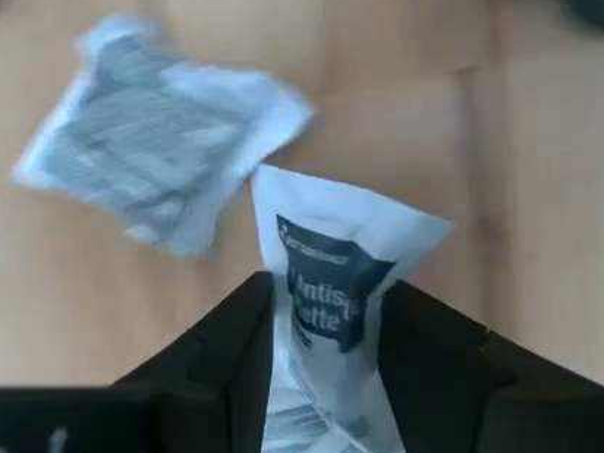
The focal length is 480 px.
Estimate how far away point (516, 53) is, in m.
0.102
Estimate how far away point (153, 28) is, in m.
0.102
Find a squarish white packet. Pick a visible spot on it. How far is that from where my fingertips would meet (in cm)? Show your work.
Where the fingertips would meet: at (326, 297), depth ≈ 11.0 cm
Squarish white packet: at (345, 238), depth ≈ 10.2 cm
Ahead = object depth - fingertip depth = 10.2 - 11.0 = -0.8 cm
Right of the fingertips ≈ 0.3 cm
Down from the fingertips ≈ -1.4 cm
Straight-line distance = sqrt(ahead^2 + right^2 + down^2) = sqrt((-0.8)^2 + 0.3^2 + (-1.4)^2) = 1.6 cm
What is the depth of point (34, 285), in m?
0.114
